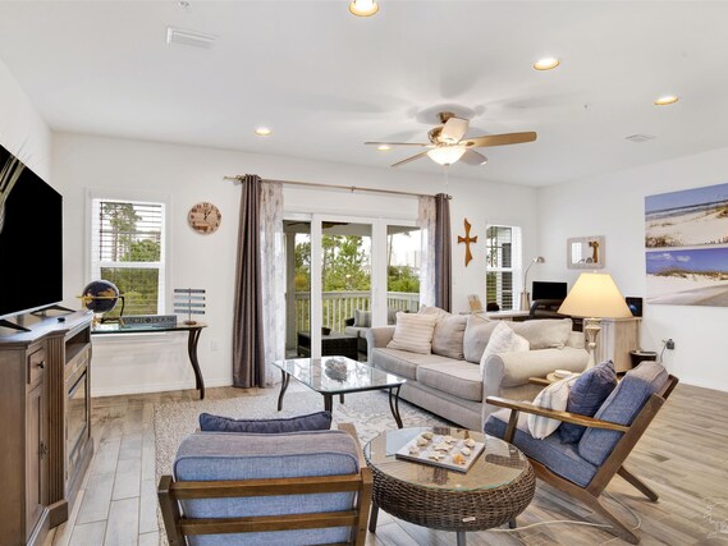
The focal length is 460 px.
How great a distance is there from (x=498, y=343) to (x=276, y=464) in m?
2.69

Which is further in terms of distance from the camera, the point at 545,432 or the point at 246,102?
the point at 246,102

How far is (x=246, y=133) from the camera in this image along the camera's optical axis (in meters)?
4.61

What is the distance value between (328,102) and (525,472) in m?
3.07

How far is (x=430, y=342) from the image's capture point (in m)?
4.60

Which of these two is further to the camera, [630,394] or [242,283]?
[242,283]

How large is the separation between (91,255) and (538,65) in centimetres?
440

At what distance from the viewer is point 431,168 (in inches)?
241

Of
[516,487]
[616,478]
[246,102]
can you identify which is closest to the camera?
[516,487]

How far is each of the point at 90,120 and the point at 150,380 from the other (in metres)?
2.59

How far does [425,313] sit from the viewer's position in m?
4.91

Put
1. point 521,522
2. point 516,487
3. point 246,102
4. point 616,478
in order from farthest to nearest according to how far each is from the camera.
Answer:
point 246,102 > point 616,478 > point 521,522 > point 516,487

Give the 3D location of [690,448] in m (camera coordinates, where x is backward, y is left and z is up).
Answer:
(-3.36, -2.37, -1.27)

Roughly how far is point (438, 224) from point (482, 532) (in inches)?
179

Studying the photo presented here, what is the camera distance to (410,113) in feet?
13.2

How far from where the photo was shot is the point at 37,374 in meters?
2.14

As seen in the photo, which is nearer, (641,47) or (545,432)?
(545,432)

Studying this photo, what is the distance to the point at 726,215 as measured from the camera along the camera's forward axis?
503 cm

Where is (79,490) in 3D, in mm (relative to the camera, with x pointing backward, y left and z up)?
(-2675, 1633, -1251)

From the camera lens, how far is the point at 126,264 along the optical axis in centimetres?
487

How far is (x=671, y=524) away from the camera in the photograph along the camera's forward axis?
2316 millimetres

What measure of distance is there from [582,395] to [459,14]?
83.6 inches

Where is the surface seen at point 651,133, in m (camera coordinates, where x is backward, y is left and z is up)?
(-4.59, -2.85, 1.38)
